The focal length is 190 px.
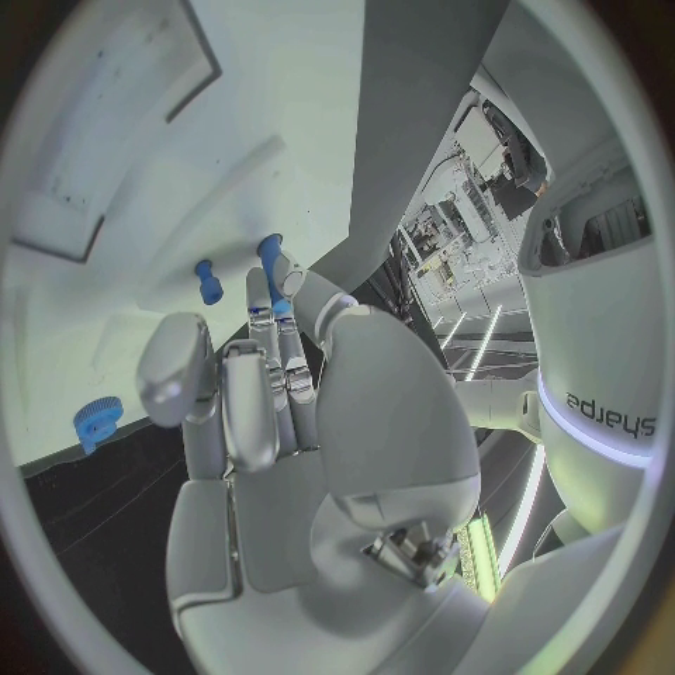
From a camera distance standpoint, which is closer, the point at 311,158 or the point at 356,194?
the point at 311,158

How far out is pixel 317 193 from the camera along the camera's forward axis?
0.128m

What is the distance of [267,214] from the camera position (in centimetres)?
11.0

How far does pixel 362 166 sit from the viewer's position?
0.439 ft

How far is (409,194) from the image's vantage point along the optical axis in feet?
0.811

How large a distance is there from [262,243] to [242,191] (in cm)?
4.4

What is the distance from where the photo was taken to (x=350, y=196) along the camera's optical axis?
16.3cm

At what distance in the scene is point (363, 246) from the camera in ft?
1.074

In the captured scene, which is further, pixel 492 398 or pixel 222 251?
pixel 492 398

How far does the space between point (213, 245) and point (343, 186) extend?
0.366 ft

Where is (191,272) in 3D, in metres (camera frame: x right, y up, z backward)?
(-0.087, 0.032, -0.098)

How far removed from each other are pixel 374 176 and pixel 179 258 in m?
0.174

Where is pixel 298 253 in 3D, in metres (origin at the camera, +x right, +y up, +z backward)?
(-0.032, 0.067, -0.184)

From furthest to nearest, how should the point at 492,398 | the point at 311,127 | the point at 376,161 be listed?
the point at 492,398 → the point at 376,161 → the point at 311,127

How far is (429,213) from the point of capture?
2.767m

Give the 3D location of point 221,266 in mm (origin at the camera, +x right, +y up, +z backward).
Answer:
(-75, 38, -114)

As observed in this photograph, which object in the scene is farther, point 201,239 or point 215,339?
point 215,339

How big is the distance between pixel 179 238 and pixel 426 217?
3.623 meters

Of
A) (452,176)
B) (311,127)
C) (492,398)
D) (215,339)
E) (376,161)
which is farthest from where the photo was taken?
(452,176)

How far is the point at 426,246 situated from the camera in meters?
2.903

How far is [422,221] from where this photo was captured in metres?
2.835

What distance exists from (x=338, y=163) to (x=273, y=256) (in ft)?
0.237

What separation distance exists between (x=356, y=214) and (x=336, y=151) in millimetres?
104
